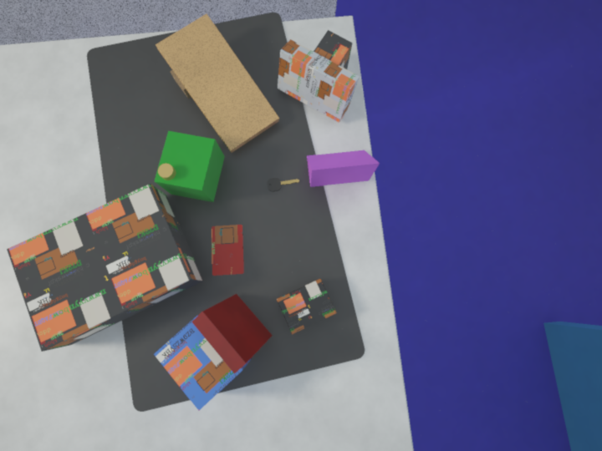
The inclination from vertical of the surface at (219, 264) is 90°.
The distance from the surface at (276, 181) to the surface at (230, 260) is 6 inches.
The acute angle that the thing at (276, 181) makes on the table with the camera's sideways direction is 9°.
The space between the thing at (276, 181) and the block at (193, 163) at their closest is 3 inches.
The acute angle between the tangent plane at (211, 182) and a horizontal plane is 90°.
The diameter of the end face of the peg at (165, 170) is 1 inch.
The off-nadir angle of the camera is 11°.
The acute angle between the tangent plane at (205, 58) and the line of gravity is 78°.
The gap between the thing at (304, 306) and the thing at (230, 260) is 3 inches.
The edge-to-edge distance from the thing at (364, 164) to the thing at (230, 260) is 5 inches.
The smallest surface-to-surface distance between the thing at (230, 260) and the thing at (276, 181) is 3 inches.
